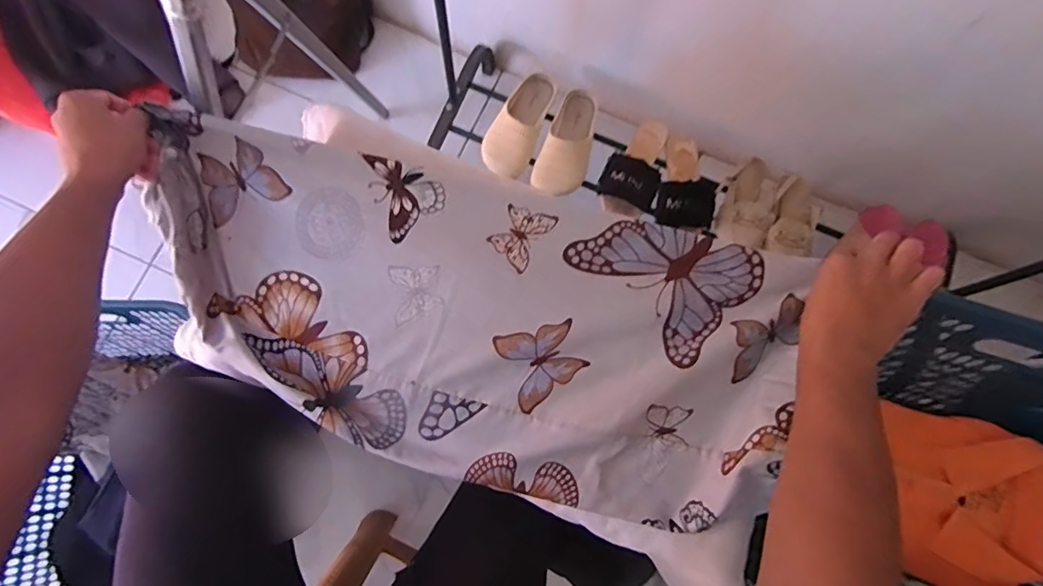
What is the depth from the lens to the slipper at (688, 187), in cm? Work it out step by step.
Opposite edges: (691, 140), (675, 228)
Real size across the view ≈ 17.7 cm
Size in the image = √((691 − 675)² + (228 − 140)²) = 89 px
Focal length ≈ 530 px
Depth = focal length × real size / size in the image = 530 × 17.7 / 89 = 105.4 cm
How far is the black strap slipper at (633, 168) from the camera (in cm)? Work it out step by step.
Opposite edges: (649, 120), (618, 214)
Real size across the view ≈ 19.8 cm
Size in the image = √((649 − 618)² + (214 − 120)²) = 99 px
Depth = focal length × real size / size in the image = 530 × 19.8 / 99 = 106.0 cm
